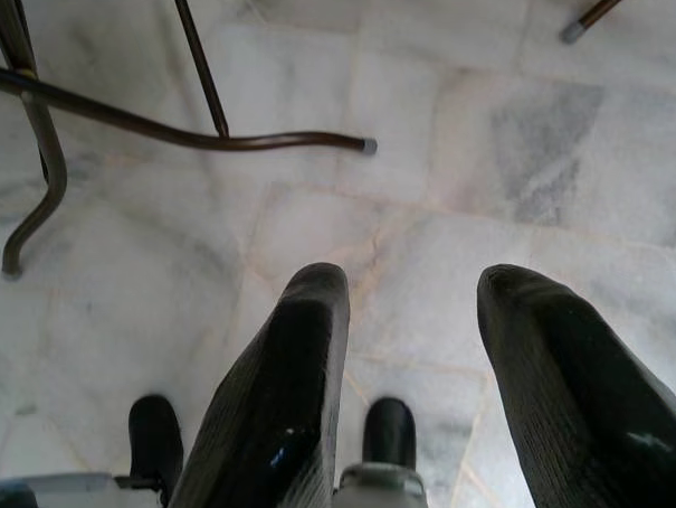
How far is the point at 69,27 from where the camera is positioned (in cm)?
89.4

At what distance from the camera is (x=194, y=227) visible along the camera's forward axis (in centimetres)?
74.5

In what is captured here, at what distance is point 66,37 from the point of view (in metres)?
0.89

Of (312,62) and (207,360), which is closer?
(207,360)

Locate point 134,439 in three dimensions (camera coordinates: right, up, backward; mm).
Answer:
(-283, -258, -639)

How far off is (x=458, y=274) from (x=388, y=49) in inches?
16.19

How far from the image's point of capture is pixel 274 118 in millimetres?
774

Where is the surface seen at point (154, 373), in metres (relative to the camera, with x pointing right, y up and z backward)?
(-0.278, -0.181, -0.696)

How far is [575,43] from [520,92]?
0.434 feet

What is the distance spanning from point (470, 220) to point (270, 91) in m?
0.41

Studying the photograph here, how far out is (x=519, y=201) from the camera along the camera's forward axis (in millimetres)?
688

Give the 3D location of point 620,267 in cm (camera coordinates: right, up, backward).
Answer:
(41.2, -2.0, -65.1)

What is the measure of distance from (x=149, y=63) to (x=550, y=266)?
2.599ft

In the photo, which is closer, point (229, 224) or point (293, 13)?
point (229, 224)

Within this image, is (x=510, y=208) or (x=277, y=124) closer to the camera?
(x=510, y=208)

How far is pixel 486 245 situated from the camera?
0.68 metres

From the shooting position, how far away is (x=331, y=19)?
2.676 ft

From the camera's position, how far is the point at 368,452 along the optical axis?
0.61 meters

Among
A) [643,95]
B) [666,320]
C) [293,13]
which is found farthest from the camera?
[293,13]

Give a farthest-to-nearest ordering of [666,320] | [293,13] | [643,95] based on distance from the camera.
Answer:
[293,13], [643,95], [666,320]

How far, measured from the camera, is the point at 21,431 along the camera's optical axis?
705mm

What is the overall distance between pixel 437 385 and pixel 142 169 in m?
0.60

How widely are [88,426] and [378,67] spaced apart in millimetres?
737
